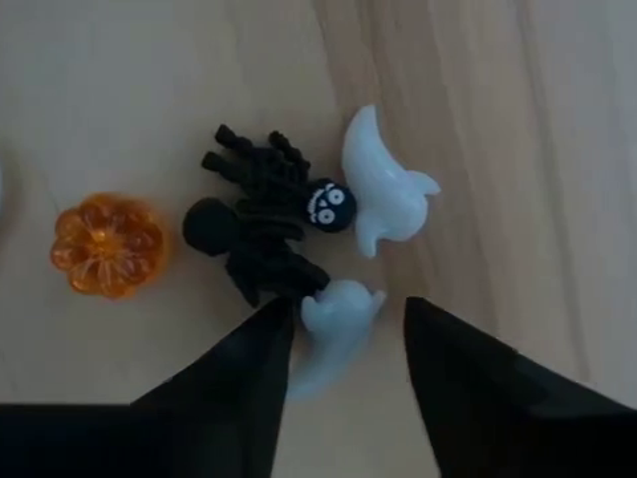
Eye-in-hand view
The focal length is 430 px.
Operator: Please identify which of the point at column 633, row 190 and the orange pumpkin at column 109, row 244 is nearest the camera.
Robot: The orange pumpkin at column 109, row 244
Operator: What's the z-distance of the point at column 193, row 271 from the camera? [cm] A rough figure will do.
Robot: 10 cm
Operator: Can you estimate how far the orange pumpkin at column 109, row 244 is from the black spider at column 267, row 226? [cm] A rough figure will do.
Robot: 3 cm
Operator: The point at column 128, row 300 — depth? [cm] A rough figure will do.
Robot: 10 cm
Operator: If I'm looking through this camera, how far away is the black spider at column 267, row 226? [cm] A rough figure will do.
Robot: 10 cm
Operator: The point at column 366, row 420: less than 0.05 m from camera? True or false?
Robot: False
